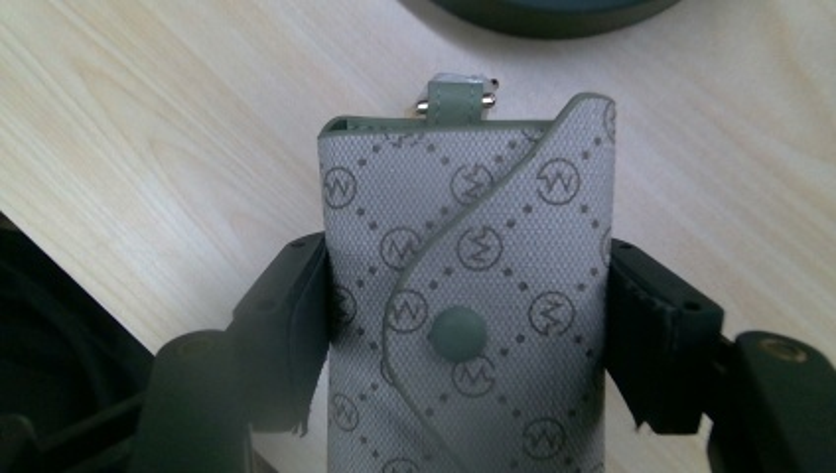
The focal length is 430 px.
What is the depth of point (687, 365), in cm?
6.7
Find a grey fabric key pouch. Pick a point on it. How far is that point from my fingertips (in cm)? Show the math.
Where the fingertips would meet: pixel (451, 261), depth ≈ 11.2 cm
Grey fabric key pouch: pixel (468, 200), depth ≈ 7.9 cm
Ahead = object depth - fingertip depth = 7.9 - 11.2 = -3.3 cm
Right of the fingertips ≈ 0.0 cm
Down from the fingertips ≈ -1.3 cm
Straight-line distance = sqrt(ahead^2 + right^2 + down^2) = sqrt((-3.3)^2 + 0.0^2 + (-1.3)^2) = 3.5 cm
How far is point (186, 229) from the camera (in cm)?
17.3
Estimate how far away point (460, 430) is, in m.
0.081
